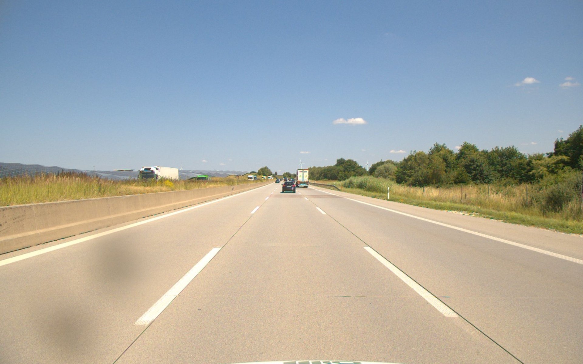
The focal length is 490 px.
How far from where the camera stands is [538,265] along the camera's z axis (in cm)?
924

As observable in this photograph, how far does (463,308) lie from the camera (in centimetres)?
599

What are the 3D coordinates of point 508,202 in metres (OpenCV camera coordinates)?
(12.63, 1.33, 29.22)

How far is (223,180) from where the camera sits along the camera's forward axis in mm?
54931

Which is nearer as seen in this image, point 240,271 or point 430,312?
point 430,312

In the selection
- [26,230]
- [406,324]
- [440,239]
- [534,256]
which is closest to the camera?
[406,324]

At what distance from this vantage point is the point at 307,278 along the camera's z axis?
771 centimetres

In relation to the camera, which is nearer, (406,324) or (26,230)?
(406,324)

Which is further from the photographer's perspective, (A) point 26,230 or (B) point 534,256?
(A) point 26,230

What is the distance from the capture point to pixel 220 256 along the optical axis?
993 cm

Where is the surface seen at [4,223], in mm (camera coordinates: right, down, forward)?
(-6123, 879, 10280)

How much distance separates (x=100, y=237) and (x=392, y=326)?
9863 millimetres

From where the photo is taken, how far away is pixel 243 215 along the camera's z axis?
21.5 m

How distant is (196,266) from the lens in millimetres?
8752

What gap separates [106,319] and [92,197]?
36.7 feet

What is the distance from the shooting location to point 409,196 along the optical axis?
43.3 m

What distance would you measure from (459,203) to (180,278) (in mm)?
26849

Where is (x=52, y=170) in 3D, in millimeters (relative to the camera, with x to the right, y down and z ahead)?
(-7034, -226, 14156)

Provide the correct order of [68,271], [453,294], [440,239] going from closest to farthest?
[453,294] < [68,271] < [440,239]

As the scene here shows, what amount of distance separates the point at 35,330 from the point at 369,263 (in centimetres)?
580

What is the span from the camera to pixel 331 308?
592cm

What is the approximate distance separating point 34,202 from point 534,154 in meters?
81.1

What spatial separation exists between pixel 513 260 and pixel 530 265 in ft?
1.94
